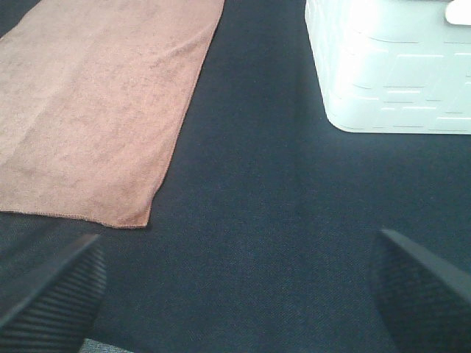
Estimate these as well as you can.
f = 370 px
> Should the hand be moved left or right to match up with the towel at 96,103?
left
> What depth would a depth sensor at the camera report for the towel at 96,103? Report lengths in millimeters.
504 mm
